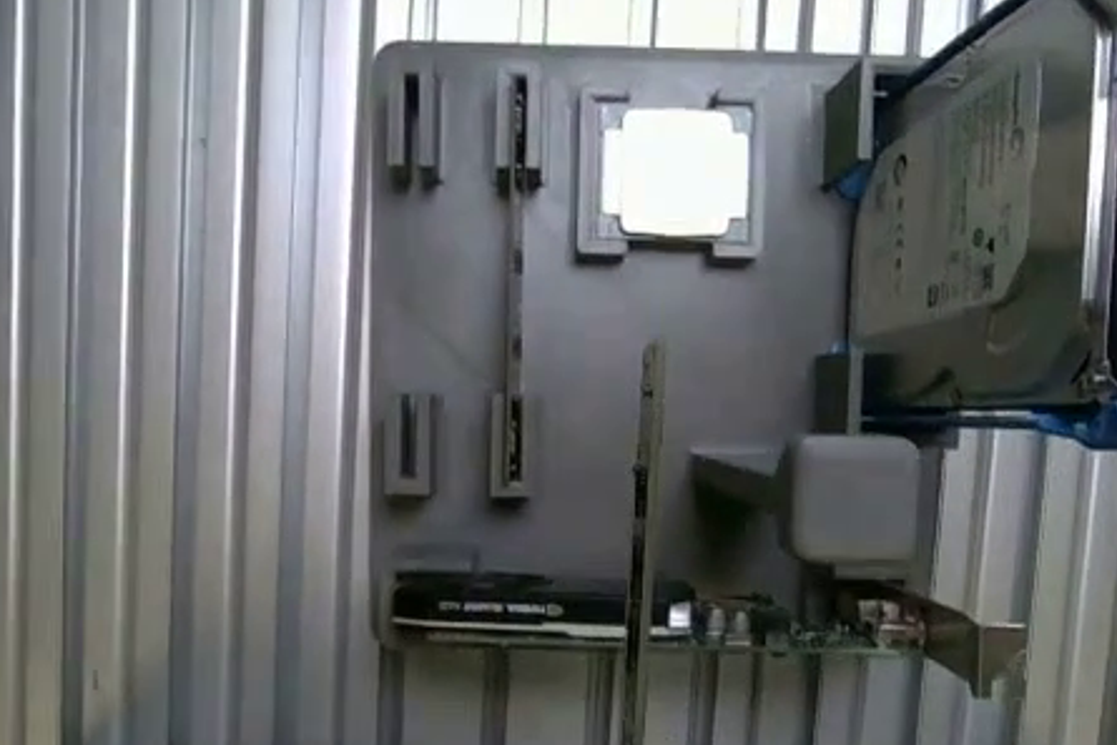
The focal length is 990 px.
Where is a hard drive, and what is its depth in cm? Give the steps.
Position in the image: (1015, 211)
Endpoints: (1009, 406), (1031, 3)
Apparent size = √((1031 - 1009)² + (406 - 3)²) = 404 px
True size ≈ 9.7 cm
Depth = focal length × true size / apparent size = 990 × 9.7 / 404 = 23.8 cm
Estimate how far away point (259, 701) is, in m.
0.371
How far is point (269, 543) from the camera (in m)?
0.366
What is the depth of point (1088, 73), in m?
0.214
